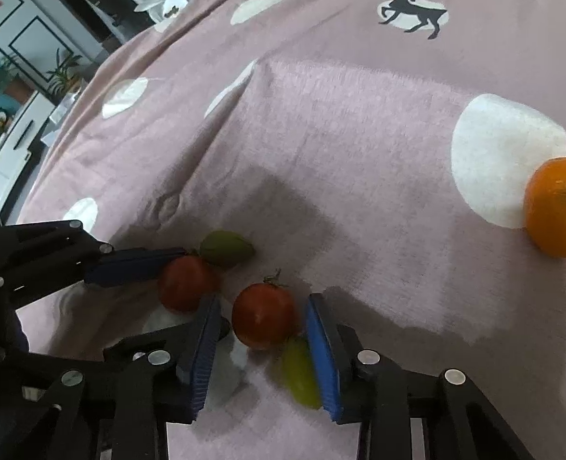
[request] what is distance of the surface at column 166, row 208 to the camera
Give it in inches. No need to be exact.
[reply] 6 inches
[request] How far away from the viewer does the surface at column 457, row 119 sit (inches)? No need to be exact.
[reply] 5 inches
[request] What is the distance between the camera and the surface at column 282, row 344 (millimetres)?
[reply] 124 millimetres
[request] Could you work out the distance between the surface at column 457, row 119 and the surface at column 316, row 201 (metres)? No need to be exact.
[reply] 0.09 metres
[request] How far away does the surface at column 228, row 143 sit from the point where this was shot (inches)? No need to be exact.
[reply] 7 inches
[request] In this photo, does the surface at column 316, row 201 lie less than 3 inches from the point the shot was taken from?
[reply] No
